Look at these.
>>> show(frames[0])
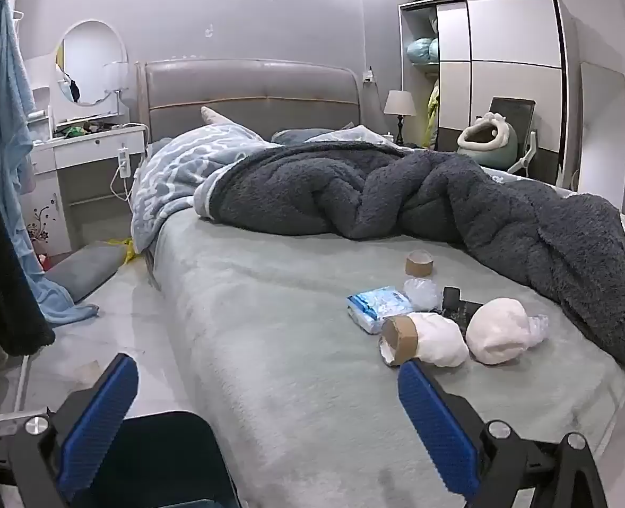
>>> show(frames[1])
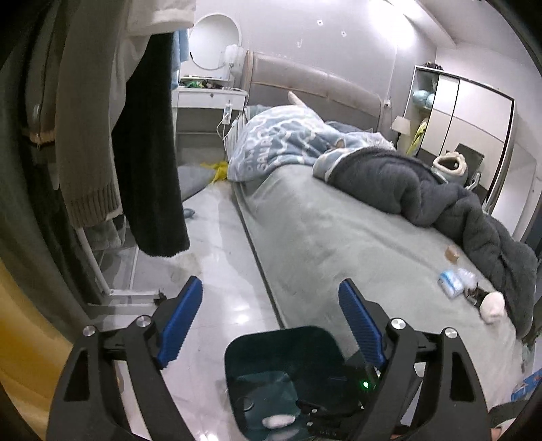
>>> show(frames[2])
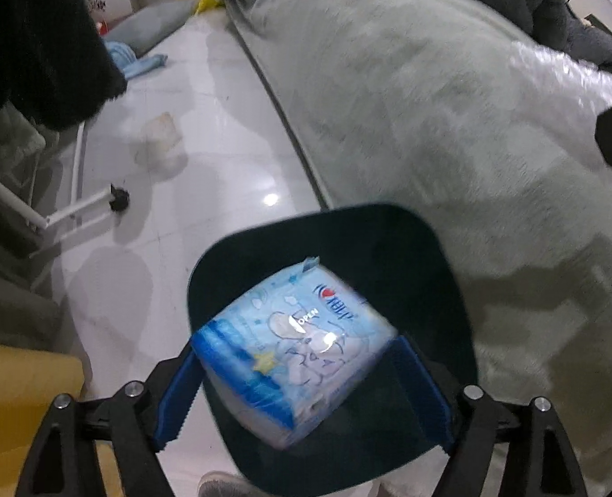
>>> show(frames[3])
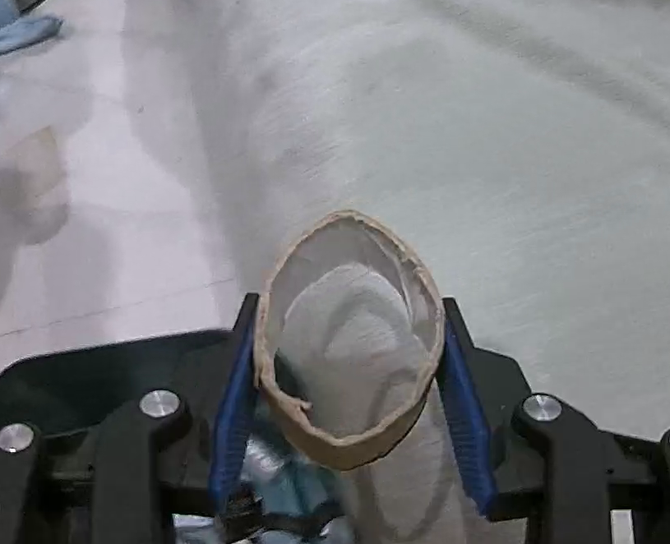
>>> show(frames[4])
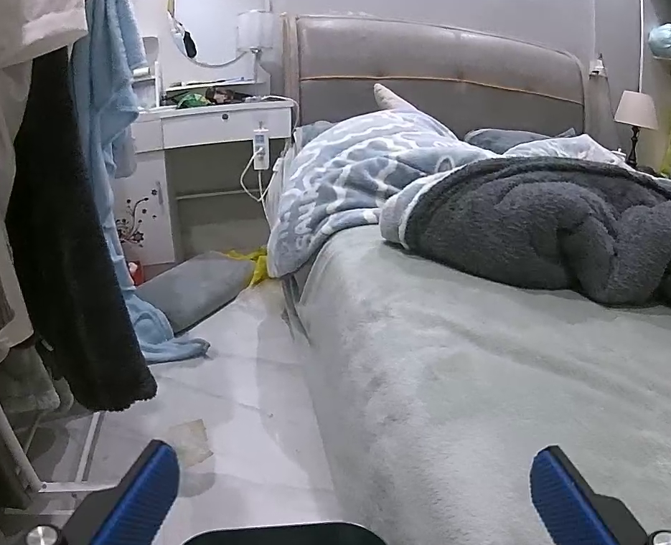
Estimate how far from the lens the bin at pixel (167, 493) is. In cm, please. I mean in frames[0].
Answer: Around 45 cm.
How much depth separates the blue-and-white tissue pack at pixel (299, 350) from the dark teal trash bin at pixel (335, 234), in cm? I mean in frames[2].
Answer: Around 13 cm.
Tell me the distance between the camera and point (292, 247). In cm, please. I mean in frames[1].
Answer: Around 56 cm.
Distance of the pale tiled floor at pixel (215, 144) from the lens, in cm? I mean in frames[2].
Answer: Around 57 cm.
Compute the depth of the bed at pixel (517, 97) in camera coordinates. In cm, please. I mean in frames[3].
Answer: Around 21 cm.
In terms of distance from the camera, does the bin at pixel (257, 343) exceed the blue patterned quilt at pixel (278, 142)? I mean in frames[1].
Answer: No.
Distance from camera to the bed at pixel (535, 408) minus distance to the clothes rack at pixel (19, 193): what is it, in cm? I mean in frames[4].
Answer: Around -13 cm.
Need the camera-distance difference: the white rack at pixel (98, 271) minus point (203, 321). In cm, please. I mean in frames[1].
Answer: Around -16 cm.
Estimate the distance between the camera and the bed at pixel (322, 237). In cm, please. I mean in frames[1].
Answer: Around 46 cm.
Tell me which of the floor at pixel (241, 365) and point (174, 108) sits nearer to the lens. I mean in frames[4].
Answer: The floor at pixel (241, 365).
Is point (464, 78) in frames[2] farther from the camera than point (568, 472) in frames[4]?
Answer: Yes.
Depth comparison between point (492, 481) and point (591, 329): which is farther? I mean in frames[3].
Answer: Point (591, 329).
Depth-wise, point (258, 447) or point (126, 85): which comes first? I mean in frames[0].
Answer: Point (258, 447).
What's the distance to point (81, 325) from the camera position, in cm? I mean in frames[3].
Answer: Around 59 cm.
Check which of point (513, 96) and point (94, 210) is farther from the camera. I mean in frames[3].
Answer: Point (94, 210).
